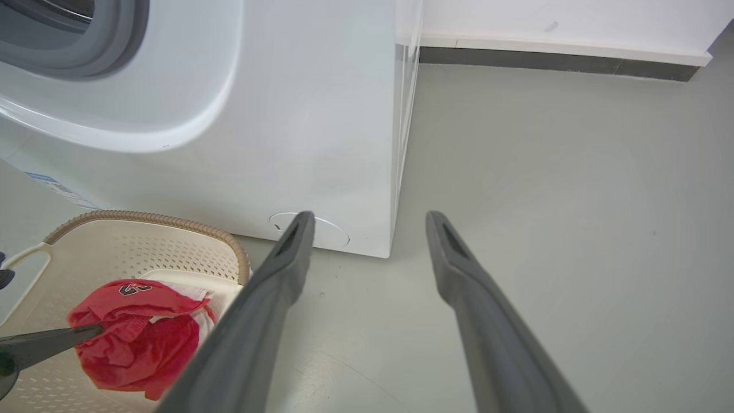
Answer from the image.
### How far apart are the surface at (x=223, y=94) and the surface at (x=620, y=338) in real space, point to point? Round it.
~0.55 m.

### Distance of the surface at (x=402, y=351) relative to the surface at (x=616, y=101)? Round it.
~0.72 m.

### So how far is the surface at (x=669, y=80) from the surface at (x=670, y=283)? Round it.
~0.57 m.

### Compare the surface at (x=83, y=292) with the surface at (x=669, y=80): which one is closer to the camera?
The surface at (x=83, y=292).

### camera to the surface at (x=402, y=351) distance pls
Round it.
~0.38 m.

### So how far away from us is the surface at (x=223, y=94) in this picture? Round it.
~0.21 m.

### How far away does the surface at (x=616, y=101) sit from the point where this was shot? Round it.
~0.62 m.

